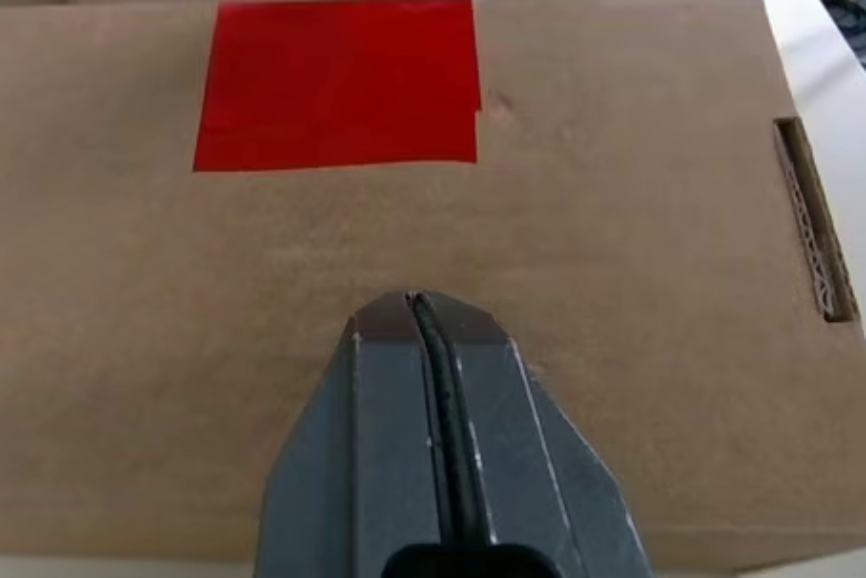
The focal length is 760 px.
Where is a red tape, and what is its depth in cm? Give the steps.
Location: (340, 82)
Opposite edges: (207, 88), (478, 78)
Size in pixels = √((478 − 207)² + (88 − 78)²) = 271 px
Actual size ≈ 4.7 cm
Depth = focal length × actual size / size in pixels = 760 × 4.7 / 271 = 13.2 cm
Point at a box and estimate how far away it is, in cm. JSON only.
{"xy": [111, 268], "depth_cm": 11.4}
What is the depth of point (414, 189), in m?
0.118
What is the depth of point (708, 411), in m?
0.101
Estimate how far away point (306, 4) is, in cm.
14.1
